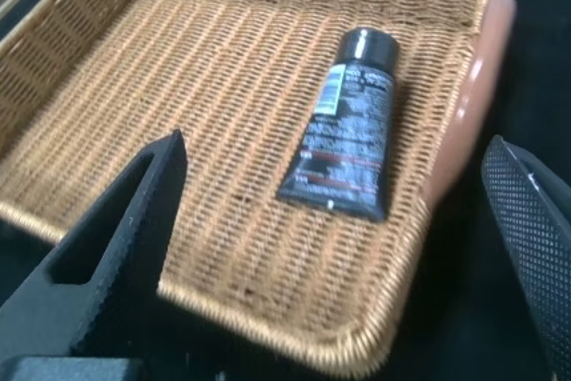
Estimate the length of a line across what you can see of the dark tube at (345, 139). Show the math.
Physical size: about 12.7 cm
Opposite edges: (330, 209), (370, 28)
Size in pixels = sqrt((370 - 330)^2 + (209 - 28)^2) = 185 px
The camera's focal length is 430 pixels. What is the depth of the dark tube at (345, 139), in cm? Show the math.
Depth = focal length * physical size / size in pixels = 430 * 12.7 / 185 = 29.5 cm
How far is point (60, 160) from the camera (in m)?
0.374
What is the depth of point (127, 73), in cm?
41.5
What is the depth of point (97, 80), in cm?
41.8
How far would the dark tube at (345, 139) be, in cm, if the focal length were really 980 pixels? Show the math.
Depth = focal length * physical size / size in pixels = 980 * 12.7 / 185 = 67.3 cm
